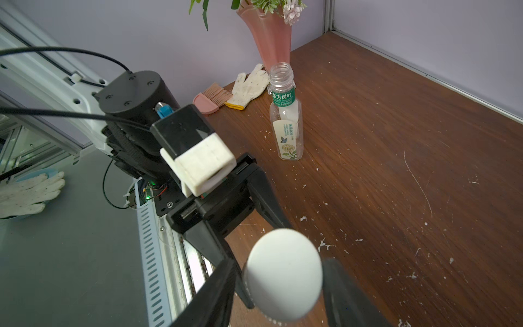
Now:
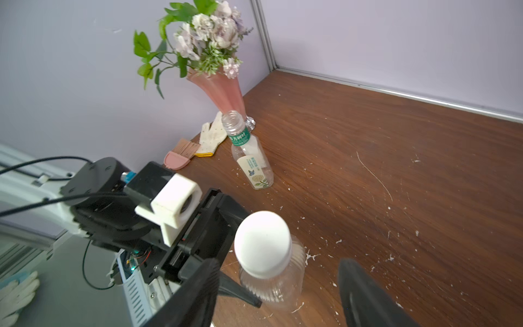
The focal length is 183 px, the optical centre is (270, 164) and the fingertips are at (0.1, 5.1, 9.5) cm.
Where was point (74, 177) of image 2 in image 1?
[109, 86]
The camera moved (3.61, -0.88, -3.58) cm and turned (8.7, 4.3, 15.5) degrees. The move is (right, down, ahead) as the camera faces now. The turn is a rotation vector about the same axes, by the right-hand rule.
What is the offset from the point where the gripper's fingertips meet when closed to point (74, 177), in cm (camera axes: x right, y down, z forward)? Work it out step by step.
In image 1: (109, 86)
Lens distortion: small, but non-square pixels can throw off triangulation
Depth by eye ≈ 21.7 cm
Right of the camera ≈ -23.3 cm
Down from the camera ≈ 1.4 cm
Offset = (right, down, depth) − fingertips = (-23.3, 1.4, 21.7) − (0.1, 5.1, 9.5) = (-23.4, -3.7, 12.2) cm
Between the fingers? no
